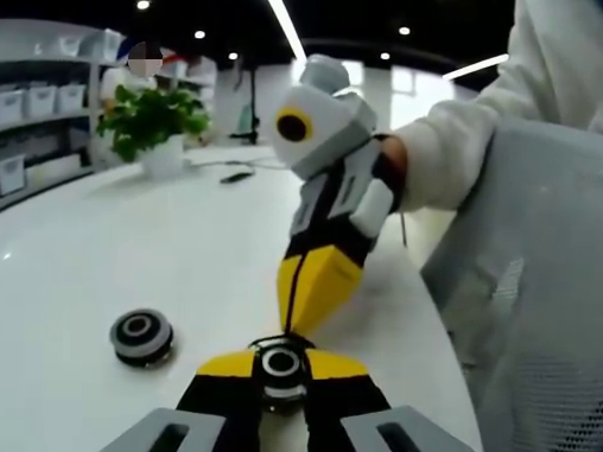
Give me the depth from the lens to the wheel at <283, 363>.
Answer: Around 4.5 inches
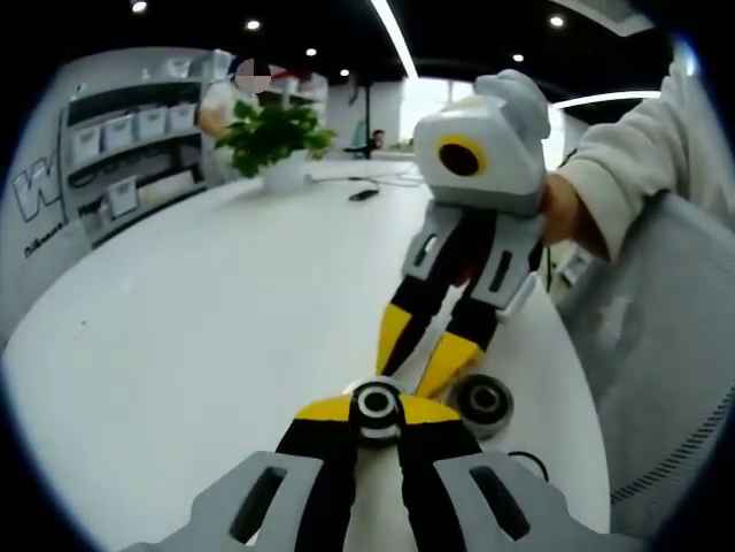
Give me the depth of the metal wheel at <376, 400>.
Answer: Around 4.9 inches
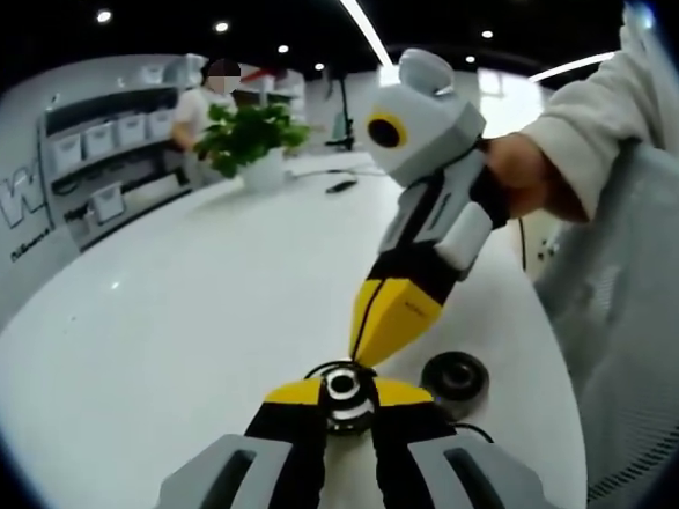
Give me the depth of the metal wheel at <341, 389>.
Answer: Around 4.7 inches
